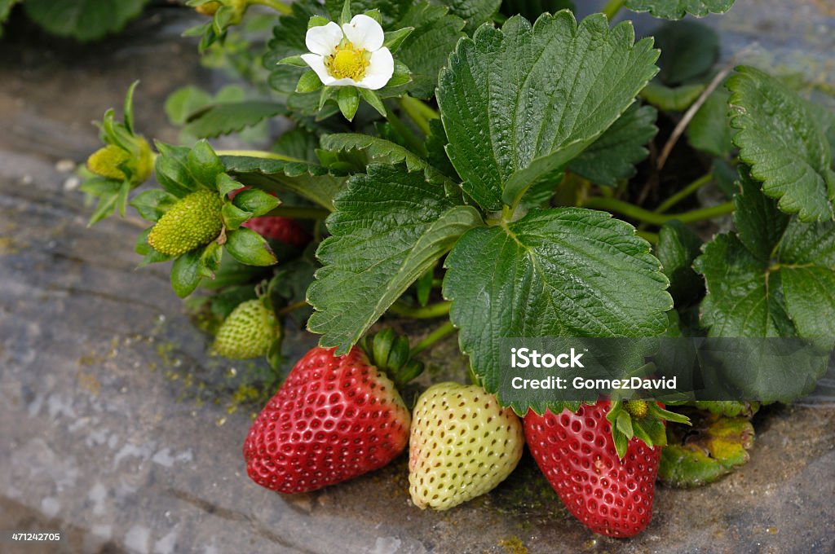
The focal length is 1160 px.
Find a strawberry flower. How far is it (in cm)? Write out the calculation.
Location: (350, 54)
Opposite edges: (305, 42), (393, 64)
Apparent size = √((393 - 305)² + (64 - 42)²) = 91 px
Real size ≈ 2.4 cm
Distance = focal length × real size / apparent size = 1160 × 2.4 / 91 = 30.6 cm
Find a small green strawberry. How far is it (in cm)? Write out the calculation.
Location: (459, 445)
Opposite edges: (422, 508), (488, 393)
Apparent size = √((488 - 422)² + (508 - 393)²) = 133 px
Real size ≈ 3.6 cm
Distance = focal length × real size / apparent size = 1160 × 3.6 / 133 = 31.4 cm
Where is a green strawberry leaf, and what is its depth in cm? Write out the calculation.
Location: (552, 283)
Opposite edges: (445, 296), (659, 268)
Apparent size = √((659 - 445)² + (296 - 268)²) = 216 px
Real size ≈ 5.6 cm
Distance = focal length × real size / apparent size = 1160 × 5.6 / 216 = 30.1 cm
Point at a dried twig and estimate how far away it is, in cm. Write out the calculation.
Location: (692, 113)
Opposite edges: (658, 169), (733, 58)
Apparent size = √((733 - 658)² + (169 - 58)²) = 134 px
Real size ≈ 4.7 cm
Distance = focal length × real size / apparent size = 1160 × 4.7 / 134 = 40.7 cm
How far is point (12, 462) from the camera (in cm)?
37.9
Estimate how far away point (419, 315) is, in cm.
36.1
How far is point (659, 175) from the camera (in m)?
0.42
